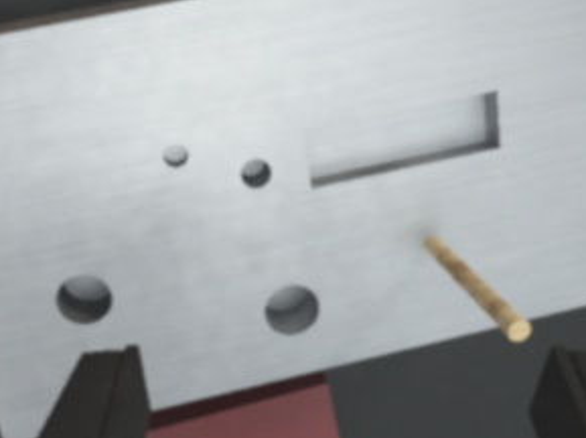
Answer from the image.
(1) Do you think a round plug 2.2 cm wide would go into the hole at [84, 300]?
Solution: No.
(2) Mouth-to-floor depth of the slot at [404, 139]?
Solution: 0.8 cm.
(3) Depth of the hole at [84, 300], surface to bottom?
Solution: 1.4 cm.
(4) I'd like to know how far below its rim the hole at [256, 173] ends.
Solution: 1.2 cm.
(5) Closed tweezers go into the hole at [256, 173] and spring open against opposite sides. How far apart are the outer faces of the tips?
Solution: 0.8 cm.
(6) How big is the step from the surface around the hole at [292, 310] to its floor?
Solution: 1.5 cm.
